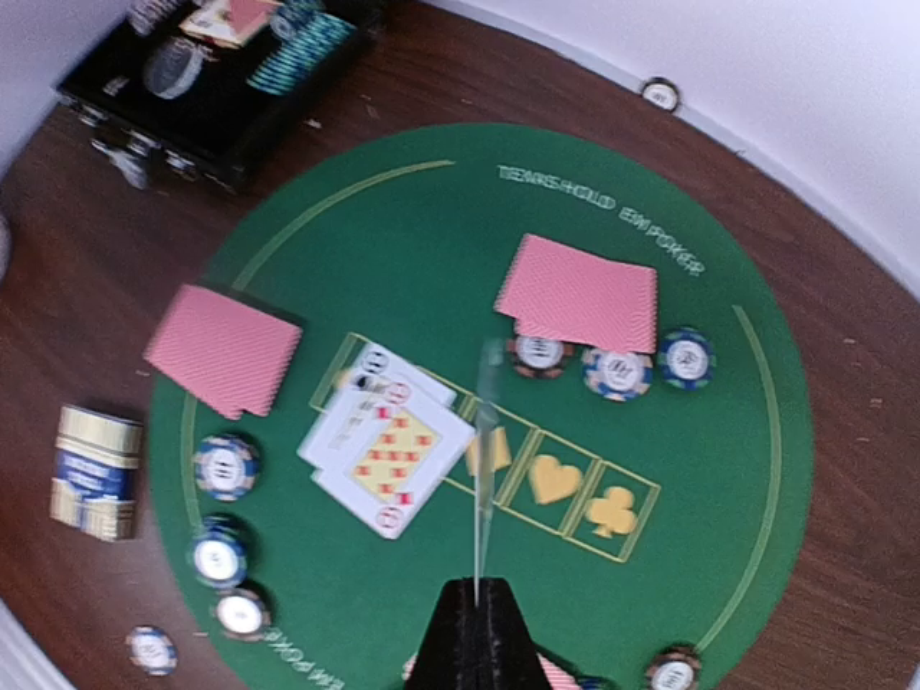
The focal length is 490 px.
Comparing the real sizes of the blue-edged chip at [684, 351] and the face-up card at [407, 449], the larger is the face-up card.
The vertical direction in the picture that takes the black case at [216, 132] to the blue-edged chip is down.
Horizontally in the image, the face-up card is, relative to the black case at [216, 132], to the right.
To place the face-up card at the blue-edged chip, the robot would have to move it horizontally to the right in the image.
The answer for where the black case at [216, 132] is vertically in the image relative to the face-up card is up.
